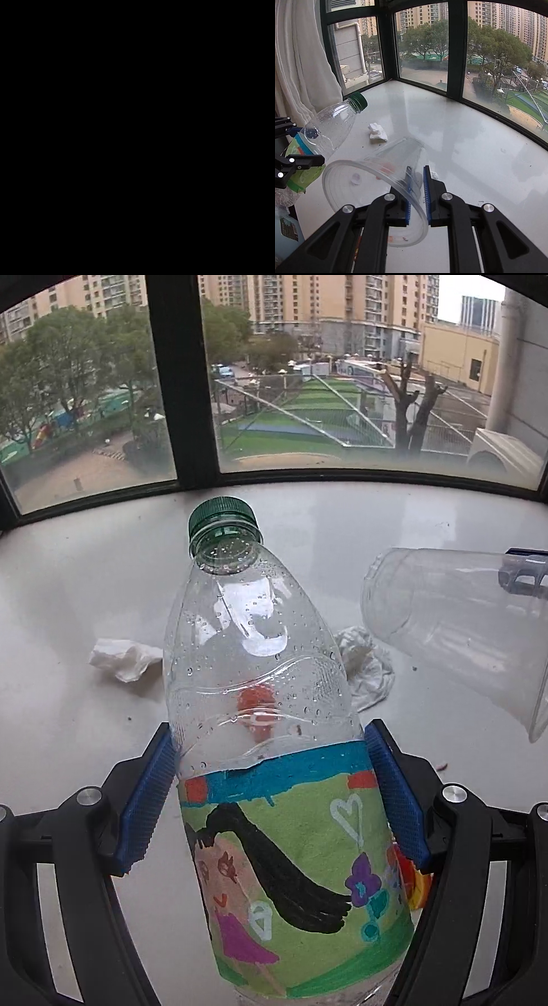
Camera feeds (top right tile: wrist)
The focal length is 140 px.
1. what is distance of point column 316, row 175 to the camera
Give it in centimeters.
About 15.8 centimeters.
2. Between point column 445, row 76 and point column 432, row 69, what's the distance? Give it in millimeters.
About 83 millimeters.
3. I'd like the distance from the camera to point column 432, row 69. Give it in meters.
About 0.635 meters.
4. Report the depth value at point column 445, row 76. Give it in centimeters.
About 60.1 centimeters.
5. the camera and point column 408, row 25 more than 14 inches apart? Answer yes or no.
Yes.
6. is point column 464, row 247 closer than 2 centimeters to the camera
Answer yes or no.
No.
